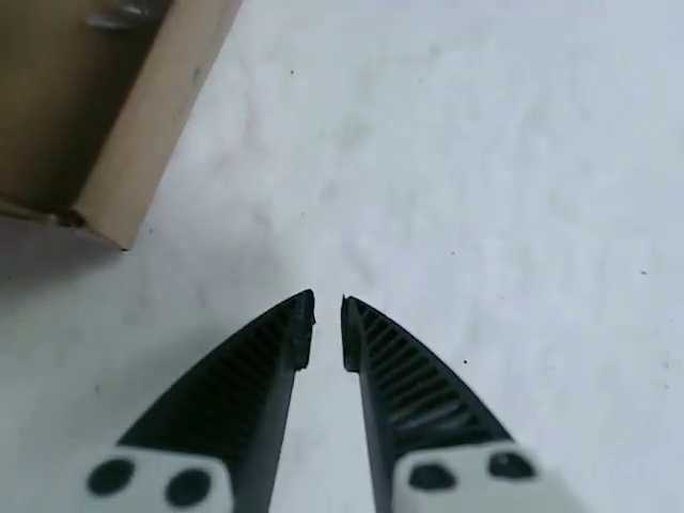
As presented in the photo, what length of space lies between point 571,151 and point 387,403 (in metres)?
0.15

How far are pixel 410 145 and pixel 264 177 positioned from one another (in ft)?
0.18

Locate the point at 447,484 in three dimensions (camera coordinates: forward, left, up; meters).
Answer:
(0.077, -0.015, -0.036)

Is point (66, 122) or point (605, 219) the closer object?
point (66, 122)

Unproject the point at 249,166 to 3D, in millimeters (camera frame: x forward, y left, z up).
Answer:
(159, 34, 30)

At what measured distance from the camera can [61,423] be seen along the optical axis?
0.13m

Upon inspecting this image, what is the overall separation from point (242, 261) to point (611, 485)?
0.16 m

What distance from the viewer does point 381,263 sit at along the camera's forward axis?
0.553ft

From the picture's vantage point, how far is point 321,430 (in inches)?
5.89

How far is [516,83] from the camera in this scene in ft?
0.65

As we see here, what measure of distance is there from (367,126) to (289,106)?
0.03 meters

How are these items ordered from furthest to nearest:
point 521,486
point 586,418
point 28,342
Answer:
point 586,418
point 28,342
point 521,486

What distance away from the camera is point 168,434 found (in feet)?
0.28

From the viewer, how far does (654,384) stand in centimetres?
19.1

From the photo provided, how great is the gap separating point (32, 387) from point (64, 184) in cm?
5.9

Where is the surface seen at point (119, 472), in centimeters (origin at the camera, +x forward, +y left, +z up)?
(7.6, 3.7, -3.4)

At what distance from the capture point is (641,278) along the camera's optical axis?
0.20m

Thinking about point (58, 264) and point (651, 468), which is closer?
point (58, 264)

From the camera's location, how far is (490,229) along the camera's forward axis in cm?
18.4

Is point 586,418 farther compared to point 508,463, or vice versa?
point 586,418

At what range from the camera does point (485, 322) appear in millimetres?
177

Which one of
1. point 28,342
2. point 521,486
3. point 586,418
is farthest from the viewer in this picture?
point 586,418

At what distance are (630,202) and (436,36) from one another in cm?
10.8
